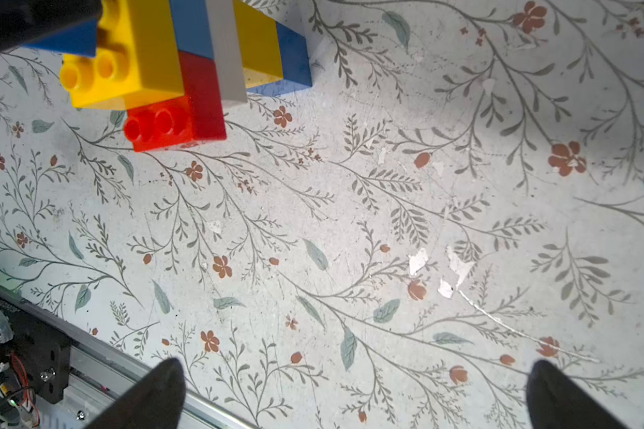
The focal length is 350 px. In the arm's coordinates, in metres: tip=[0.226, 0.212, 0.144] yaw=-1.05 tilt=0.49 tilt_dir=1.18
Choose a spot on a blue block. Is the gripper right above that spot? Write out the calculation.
Blue block: pixel (178, 11)
Going straight down, the gripper lands at: (427, 248)
Error right in the image ~ -0.080 m
Error up in the image ~ 0.106 m
Image right, in the arm's axes = (cos(yaw), sin(yaw)) = (cos(-1.05), sin(-1.05)) = (0.498, -0.867)
Image up, in the arm's axes = (-sin(yaw), cos(yaw)) = (0.867, 0.498)
Move = error right * image right + error up * image up = -0.080 * (0.498, -0.867) + 0.106 * (0.867, 0.498) = (0.052, 0.122) m
Target = tip + move = (0.226, 0.212) + (0.052, 0.122) = (0.278, 0.334) m
Distance to move = sqrt(0.052**2 + 0.122**2) = 0.133 m
Lined up (within 0.02 m)? 0.133 >= 0.02, so no
